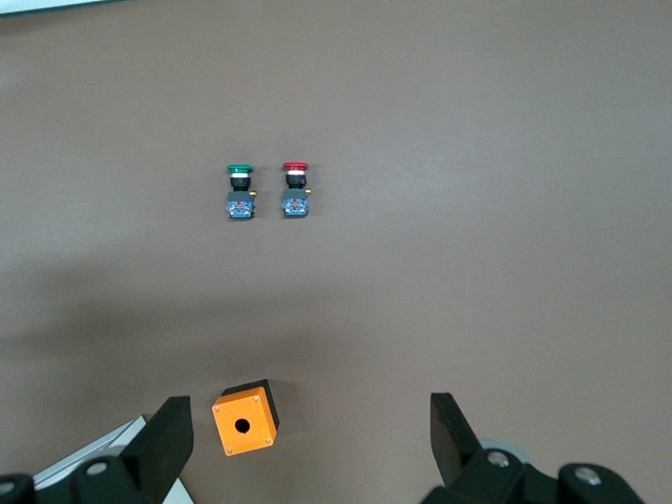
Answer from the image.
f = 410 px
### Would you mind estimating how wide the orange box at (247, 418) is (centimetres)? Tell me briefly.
Side to side, the width of the orange box at (247, 418) is about 8.2 cm.

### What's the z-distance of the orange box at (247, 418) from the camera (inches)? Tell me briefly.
The orange box at (247, 418) sits 22.9 in from the camera.

